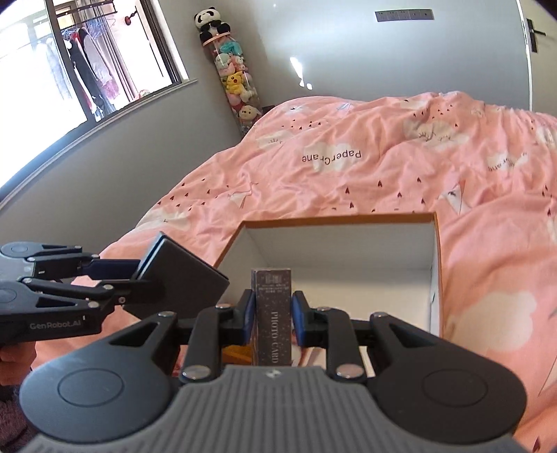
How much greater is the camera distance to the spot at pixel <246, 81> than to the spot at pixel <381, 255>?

The gap is 164.6 cm.

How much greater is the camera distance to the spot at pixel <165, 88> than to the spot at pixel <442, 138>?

The gap is 101.9 cm.

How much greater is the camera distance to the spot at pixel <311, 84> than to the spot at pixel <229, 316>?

The gap is 185.3 cm.

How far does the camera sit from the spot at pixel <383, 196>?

Its depth is about 53.2 cm.

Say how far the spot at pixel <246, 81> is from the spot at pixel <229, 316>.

Looks like 237.8 cm.

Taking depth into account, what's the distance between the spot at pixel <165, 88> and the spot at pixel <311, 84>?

approx 121.2 cm

